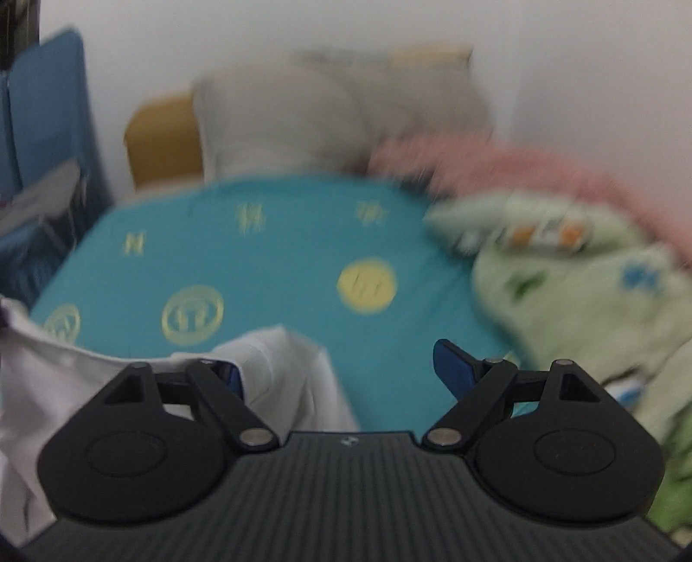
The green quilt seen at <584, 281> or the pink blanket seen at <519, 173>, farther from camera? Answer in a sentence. In this photo, of the green quilt seen at <584, 281> and the pink blanket seen at <519, 173>, the more distant one is the pink blanket.
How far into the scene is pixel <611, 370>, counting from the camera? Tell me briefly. The camera sees pixel <611, 370> at a depth of 20.7 centimetres.
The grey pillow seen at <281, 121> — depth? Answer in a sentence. Seen from the camera, the grey pillow seen at <281, 121> lies at a depth of 57.9 centimetres.
